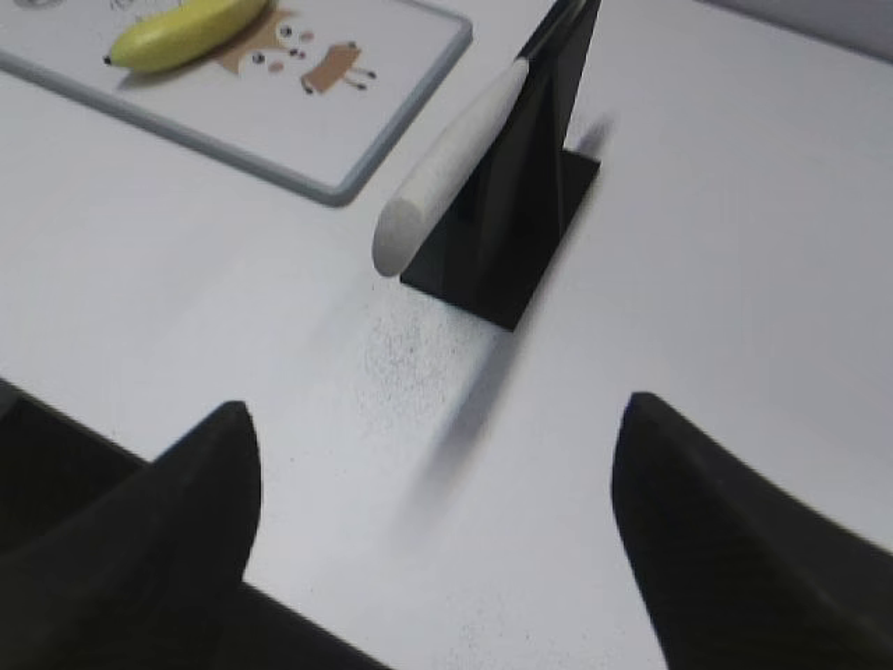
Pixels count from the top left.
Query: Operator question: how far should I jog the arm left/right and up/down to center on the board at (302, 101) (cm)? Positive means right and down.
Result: -9.3, -0.4
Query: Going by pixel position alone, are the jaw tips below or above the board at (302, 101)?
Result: below
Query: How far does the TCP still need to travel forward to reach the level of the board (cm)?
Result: 41.7
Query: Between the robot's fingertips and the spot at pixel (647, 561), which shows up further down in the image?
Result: the spot at pixel (647, 561)
